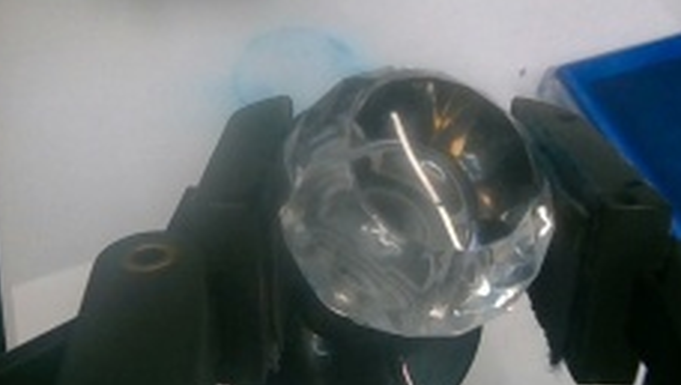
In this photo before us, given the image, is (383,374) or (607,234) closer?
(607,234)

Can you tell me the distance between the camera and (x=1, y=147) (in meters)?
0.210

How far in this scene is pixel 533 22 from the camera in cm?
25.6

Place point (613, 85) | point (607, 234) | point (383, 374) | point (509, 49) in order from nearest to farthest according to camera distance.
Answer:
point (607, 234), point (383, 374), point (613, 85), point (509, 49)

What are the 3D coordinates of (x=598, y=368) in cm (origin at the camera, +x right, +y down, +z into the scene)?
(3.3, 2.2, 8.3)

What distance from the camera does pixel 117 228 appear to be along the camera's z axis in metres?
0.200

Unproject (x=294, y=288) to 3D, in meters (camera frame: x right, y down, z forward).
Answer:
(-0.006, 0.013, 0.089)

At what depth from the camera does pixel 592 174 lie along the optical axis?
0.082 m

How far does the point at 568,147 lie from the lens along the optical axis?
0.088 m

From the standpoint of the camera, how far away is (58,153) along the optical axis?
8.30 inches

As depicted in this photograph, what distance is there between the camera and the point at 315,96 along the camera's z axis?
0.752 ft

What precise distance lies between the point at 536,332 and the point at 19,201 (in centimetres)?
16.1

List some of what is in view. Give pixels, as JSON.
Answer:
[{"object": "clear faceted knob", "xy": [419, 204]}]

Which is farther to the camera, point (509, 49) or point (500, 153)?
point (509, 49)

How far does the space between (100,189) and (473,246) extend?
15.4cm

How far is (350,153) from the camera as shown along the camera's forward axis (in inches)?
3.38

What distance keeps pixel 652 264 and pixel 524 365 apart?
119 millimetres
